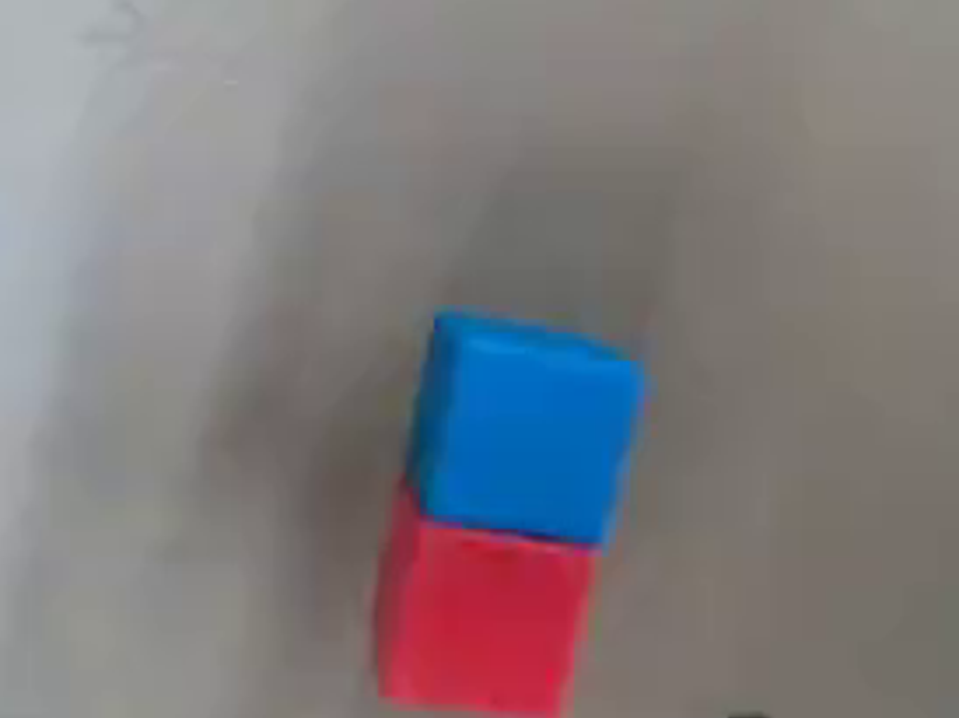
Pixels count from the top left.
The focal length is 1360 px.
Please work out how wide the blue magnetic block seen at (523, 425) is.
3.9cm.

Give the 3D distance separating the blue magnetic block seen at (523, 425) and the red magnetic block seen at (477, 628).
3.8cm.

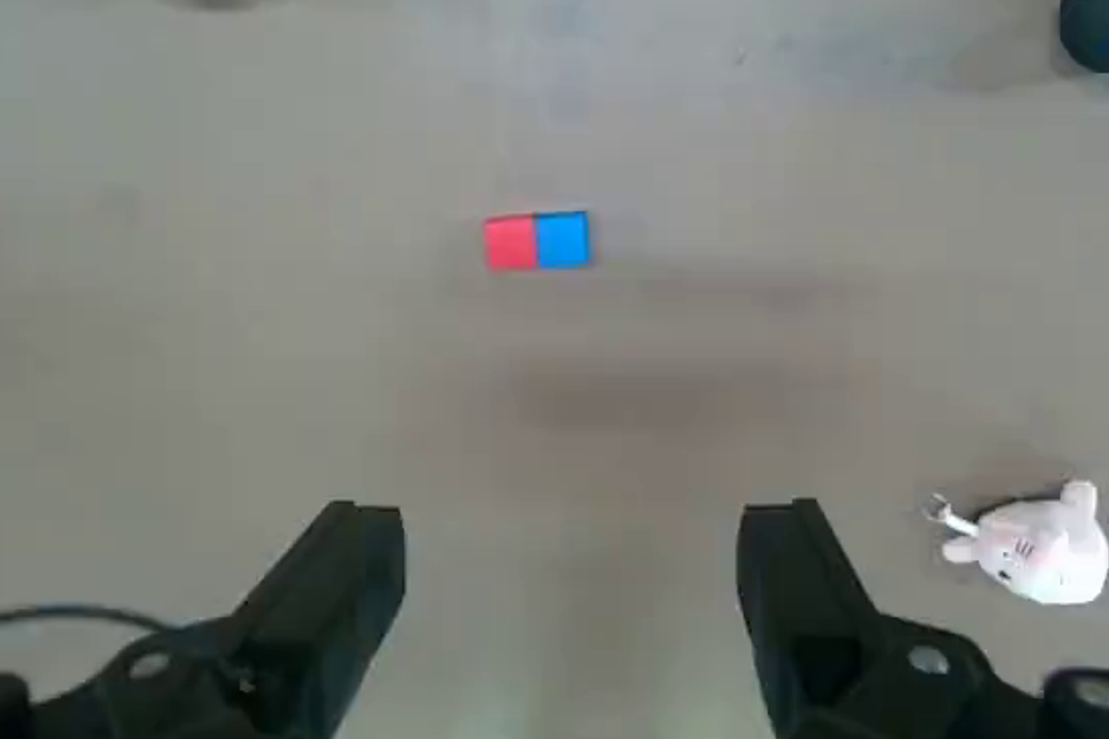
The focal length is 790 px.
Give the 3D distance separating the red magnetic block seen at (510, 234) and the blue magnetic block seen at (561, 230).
4.1cm.

